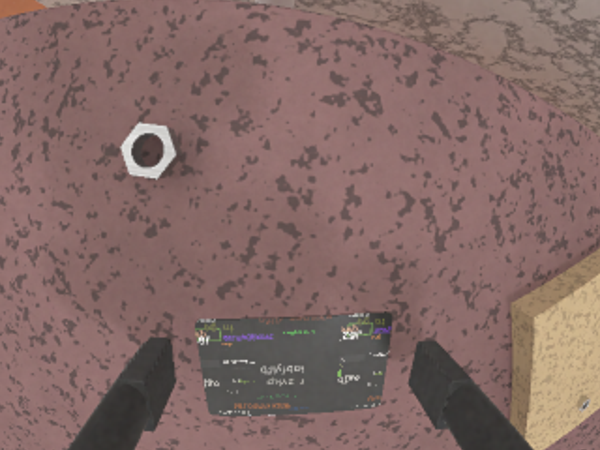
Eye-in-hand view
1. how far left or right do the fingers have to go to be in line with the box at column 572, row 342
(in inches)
right: 6.0 inches
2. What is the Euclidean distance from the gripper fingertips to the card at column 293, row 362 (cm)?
1.7 centimetres
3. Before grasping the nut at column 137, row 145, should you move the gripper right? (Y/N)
N
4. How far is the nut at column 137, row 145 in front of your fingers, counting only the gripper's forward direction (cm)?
0.7 centimetres
